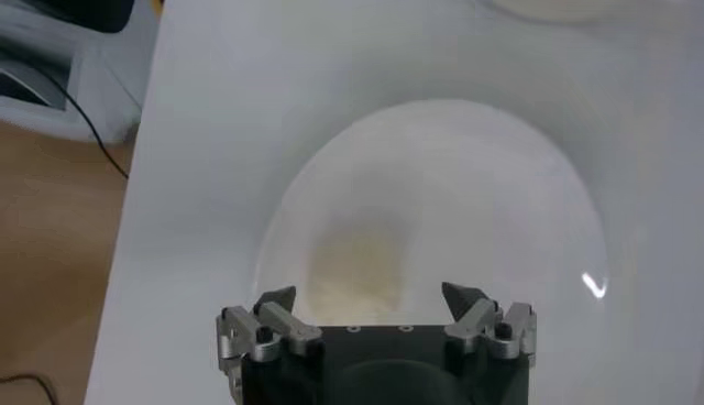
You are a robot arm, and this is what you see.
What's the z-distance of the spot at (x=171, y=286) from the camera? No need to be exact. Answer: 0.28 m.
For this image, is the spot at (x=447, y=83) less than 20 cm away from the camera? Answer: No.
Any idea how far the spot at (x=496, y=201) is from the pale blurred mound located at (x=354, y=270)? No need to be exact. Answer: 0.14 m.
